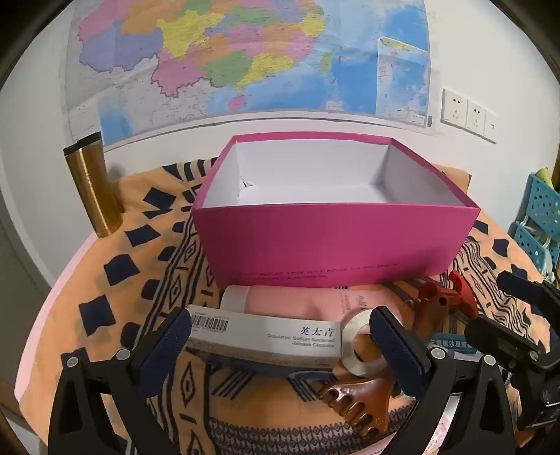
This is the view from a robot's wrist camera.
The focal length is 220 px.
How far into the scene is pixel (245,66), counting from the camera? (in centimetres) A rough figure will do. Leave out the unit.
29
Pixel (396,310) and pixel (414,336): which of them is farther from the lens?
pixel (396,310)
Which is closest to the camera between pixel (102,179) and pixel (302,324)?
pixel (302,324)
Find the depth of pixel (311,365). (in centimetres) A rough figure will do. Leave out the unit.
13
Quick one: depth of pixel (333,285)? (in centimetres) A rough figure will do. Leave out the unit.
22
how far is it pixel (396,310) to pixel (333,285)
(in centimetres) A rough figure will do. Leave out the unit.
7
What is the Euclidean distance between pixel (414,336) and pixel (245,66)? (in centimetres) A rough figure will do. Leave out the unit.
45
